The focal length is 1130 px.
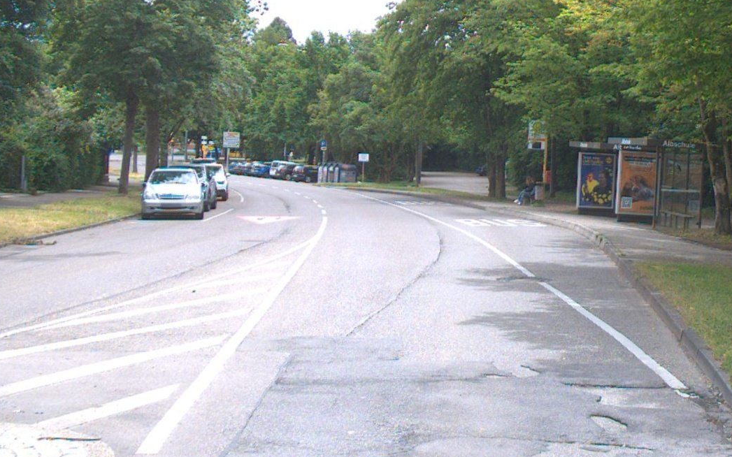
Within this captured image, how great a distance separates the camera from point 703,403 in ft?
24.4

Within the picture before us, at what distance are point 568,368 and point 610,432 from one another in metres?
2.08

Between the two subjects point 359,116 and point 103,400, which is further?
point 359,116

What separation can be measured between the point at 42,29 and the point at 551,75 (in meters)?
18.7

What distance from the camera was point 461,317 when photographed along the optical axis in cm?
1189

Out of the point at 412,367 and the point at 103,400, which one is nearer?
the point at 103,400

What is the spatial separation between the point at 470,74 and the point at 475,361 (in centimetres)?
4721

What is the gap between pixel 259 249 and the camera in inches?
873

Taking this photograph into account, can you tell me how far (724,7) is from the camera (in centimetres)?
1800

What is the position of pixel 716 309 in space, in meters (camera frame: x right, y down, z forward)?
(3.71, 0.83, 11.71)

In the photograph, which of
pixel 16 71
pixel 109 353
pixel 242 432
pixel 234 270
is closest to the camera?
pixel 242 432

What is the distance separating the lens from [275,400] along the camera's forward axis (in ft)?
25.1

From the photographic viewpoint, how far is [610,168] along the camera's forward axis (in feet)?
129

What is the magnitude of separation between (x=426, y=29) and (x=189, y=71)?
17.5m

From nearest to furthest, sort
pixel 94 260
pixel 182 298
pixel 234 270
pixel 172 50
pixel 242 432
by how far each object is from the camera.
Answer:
pixel 242 432, pixel 182 298, pixel 234 270, pixel 94 260, pixel 172 50

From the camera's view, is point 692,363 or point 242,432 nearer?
point 242,432

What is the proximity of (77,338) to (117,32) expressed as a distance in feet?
93.8

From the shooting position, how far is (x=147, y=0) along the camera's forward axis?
135ft

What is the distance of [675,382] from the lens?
27.2ft

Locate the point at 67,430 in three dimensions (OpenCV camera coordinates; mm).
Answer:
(-1702, 1099, 6805)

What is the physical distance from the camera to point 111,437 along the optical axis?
21.5 feet

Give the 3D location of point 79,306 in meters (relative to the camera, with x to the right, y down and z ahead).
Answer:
(-3.12, 0.80, 12.88)

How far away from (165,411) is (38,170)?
4167 cm
